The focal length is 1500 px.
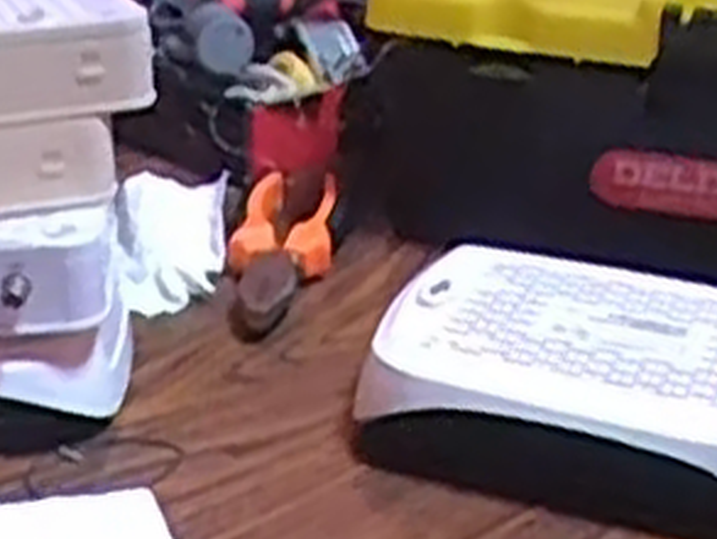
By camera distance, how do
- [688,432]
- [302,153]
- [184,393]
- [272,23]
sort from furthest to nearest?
[272,23], [302,153], [184,393], [688,432]

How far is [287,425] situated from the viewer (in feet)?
1.82

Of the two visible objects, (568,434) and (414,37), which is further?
(414,37)

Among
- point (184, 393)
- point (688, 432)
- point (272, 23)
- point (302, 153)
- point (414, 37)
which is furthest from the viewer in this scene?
point (272, 23)

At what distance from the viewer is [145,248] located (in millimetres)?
662

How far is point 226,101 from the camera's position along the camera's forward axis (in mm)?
737

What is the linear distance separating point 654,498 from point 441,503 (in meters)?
0.07

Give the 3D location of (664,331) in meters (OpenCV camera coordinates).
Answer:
(0.111, 0.023, 0.553)

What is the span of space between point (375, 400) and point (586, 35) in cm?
17.8

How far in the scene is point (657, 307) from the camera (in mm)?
574

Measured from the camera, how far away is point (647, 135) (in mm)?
638

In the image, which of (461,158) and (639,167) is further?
(461,158)

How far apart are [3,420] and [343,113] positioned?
291 mm

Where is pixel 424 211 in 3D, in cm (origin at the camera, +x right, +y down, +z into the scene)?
(3.5, -3.1, 81.4)

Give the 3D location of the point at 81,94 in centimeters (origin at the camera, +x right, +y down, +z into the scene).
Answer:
(-9.7, -6.2, 52.5)

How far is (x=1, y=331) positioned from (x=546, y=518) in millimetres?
196

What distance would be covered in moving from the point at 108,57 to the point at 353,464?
16.8 centimetres

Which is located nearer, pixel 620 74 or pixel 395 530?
pixel 395 530

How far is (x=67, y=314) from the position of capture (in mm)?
513

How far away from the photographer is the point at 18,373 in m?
0.52

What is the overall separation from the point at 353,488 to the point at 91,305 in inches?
4.40

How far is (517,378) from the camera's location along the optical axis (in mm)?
511

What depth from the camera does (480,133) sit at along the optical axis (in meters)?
0.71
